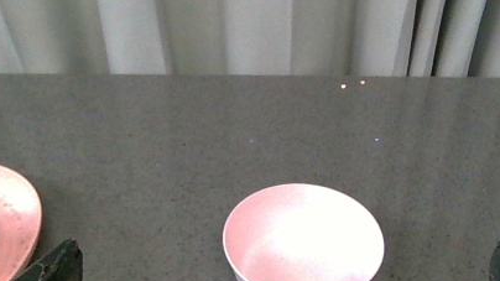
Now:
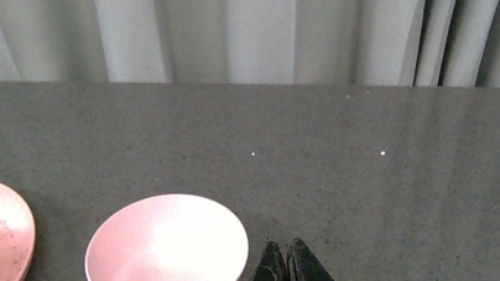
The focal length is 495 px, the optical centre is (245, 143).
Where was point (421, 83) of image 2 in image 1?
[414, 74]
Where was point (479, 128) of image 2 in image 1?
[470, 116]
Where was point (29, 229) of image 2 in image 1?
[35, 211]
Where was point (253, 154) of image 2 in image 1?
[251, 141]
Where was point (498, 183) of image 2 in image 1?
[487, 167]
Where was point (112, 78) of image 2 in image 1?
[113, 70]
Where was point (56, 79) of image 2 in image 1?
[58, 72]
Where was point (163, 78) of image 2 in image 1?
[164, 70]
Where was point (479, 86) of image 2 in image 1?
[471, 76]
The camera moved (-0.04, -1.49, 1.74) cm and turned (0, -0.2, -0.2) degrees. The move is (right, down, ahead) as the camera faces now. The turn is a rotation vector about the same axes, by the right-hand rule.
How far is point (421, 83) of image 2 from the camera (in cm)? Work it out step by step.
Match in image 1: (414, 74)
Lens distortion: small
Without the rotation = (414, 74) rotated by (0, 0.2, 0.2) degrees = (416, 75)
Disparity in y = 75 - 83 = -8 px, too small to triangulate
Depth ≈ 68.1 cm
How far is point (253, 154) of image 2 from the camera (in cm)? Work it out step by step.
Match in image 1: (251, 141)
Lens distortion: small
Without the rotation = (251, 141) rotated by (0, 0.2, 0.2) degrees = (253, 141)
Disparity in y = 141 - 154 = -13 px
Pixels from centre = 141 - 143 = -2 px
Depth = (focal length · move down - pixels from centre · move ahead) / disparity = (495 · (-1.49) - (-2) · 1.74) / (-13) = (-737.55 - (-3.48)) / (-13) = -734.07 / (-13) = 56.5 cm
